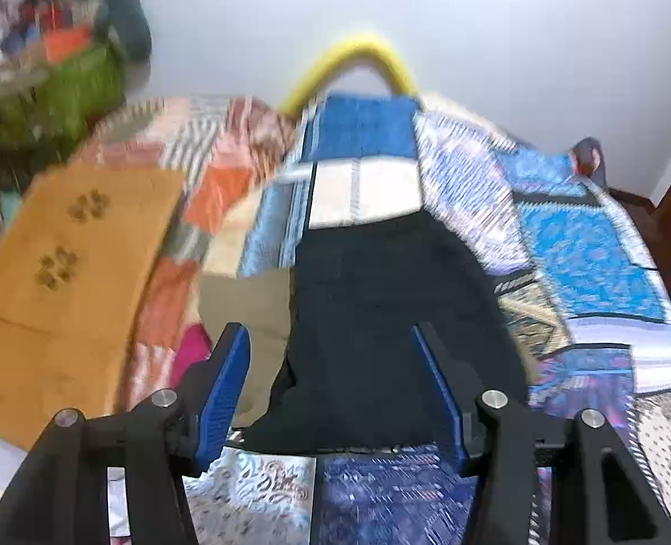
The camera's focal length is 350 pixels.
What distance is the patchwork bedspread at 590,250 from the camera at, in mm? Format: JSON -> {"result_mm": 465}
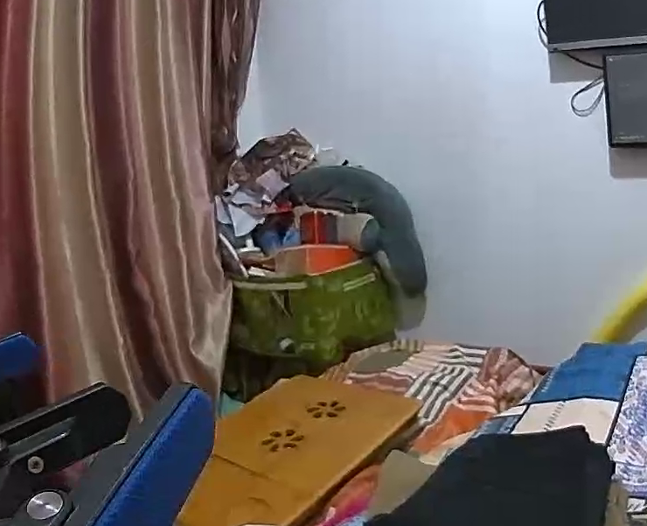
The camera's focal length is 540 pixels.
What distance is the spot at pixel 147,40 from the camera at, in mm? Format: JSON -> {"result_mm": 1848}
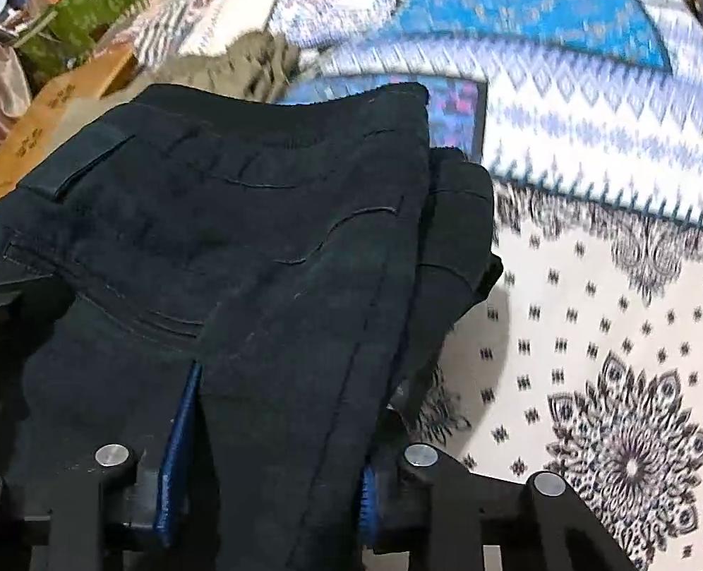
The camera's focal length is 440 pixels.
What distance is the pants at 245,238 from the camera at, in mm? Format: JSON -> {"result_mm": 159}
